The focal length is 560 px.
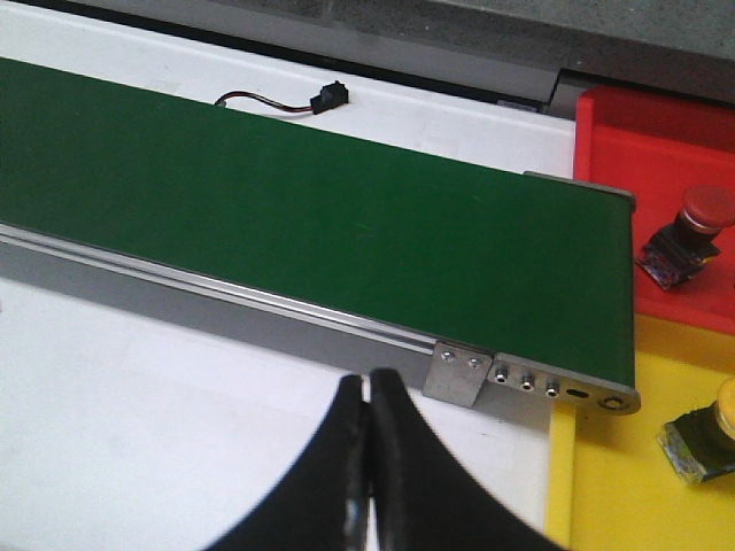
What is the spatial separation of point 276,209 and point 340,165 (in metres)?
0.060

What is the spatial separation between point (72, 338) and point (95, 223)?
0.087 meters

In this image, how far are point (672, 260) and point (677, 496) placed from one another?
163 mm

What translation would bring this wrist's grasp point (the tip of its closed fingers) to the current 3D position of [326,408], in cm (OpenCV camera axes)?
(-3.0, 6.3, 25.2)

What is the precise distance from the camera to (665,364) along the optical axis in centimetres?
39.1

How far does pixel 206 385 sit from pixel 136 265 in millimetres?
91

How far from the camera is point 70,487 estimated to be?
13.03 inches

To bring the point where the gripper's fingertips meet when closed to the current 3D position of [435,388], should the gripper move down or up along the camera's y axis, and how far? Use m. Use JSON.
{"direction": "down", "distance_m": 0.049}

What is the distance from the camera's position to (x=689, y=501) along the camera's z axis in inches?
13.23

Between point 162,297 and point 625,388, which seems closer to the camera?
point 625,388

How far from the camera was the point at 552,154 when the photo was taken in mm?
515

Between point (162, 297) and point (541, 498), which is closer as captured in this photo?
point (541, 498)

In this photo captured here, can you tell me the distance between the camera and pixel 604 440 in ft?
1.170

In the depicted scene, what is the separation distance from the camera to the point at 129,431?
13.92 inches

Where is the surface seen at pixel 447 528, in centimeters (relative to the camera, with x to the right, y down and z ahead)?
(0.9, 3.0, 6.4)

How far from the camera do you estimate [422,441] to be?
0.281ft

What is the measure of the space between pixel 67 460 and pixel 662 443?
1.190ft

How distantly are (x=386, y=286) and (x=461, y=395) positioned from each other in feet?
0.284

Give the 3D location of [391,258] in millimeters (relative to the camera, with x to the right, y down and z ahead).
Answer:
(13, -3, 356)

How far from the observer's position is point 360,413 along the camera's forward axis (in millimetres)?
95

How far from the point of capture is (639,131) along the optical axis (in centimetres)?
53.0

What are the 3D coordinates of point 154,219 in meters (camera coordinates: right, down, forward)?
(-0.141, -0.028, 0.367)

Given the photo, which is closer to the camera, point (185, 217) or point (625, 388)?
point (625, 388)

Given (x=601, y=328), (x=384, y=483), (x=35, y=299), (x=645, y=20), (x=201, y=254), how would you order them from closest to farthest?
(x=384, y=483)
(x=601, y=328)
(x=201, y=254)
(x=35, y=299)
(x=645, y=20)

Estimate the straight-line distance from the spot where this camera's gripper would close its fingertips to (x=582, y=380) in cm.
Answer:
22.3

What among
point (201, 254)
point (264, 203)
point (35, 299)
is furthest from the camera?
point (35, 299)

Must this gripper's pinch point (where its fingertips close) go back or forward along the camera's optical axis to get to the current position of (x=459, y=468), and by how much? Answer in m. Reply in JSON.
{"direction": "back", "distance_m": 0.038}
